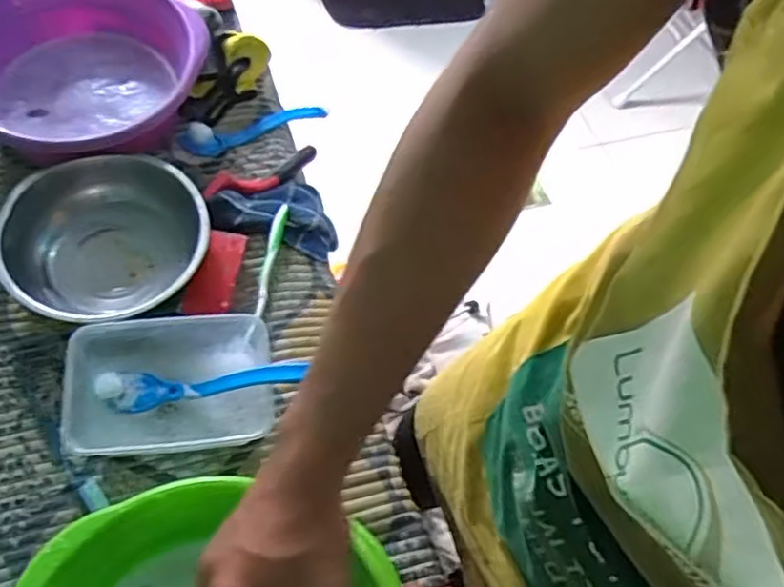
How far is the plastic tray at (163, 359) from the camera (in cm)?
59.2
